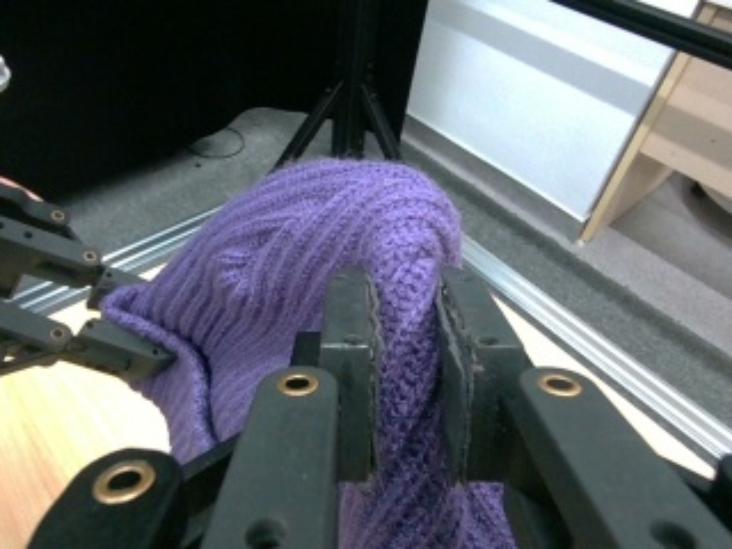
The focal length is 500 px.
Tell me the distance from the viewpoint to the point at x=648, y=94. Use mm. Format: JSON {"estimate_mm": 1157}
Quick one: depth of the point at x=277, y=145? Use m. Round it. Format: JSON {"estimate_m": 1.74}
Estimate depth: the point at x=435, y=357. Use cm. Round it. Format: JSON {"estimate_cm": 9}
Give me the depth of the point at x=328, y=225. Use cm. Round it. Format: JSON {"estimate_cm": 14}
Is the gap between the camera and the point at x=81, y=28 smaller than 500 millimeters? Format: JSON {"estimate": false}
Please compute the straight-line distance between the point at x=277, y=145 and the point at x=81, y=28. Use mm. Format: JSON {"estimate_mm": 705}
